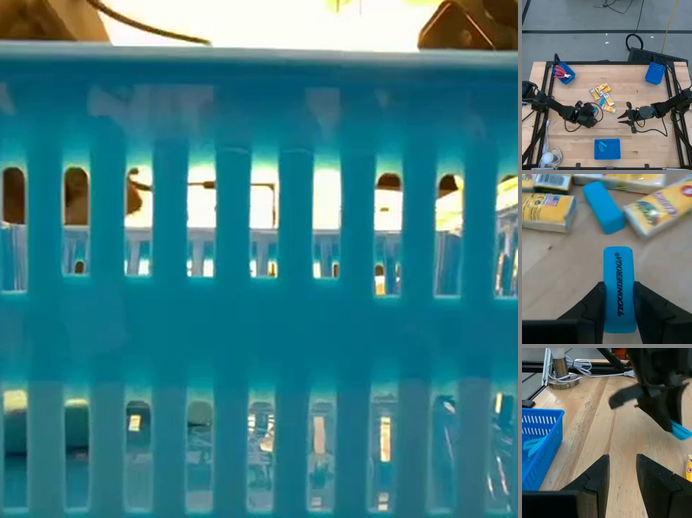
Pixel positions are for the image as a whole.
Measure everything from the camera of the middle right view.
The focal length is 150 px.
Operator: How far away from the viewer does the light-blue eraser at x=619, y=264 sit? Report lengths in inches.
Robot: About 3.6 in.
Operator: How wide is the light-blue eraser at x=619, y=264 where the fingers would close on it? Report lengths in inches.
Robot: About 0.6 in.
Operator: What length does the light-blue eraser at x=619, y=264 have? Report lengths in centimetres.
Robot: About 5.1 cm.
